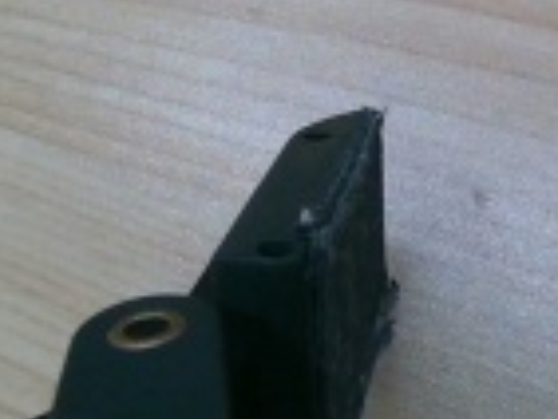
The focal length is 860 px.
The spot at column 100, row 175 lies at roughly 5.0 inches from the camera.
From the lens, the spot at column 53, row 369 is about 4.6 inches away.
The nearer to the camera, of the spot at column 484, row 274 and the spot at column 57, row 1, is the spot at column 484, row 274.
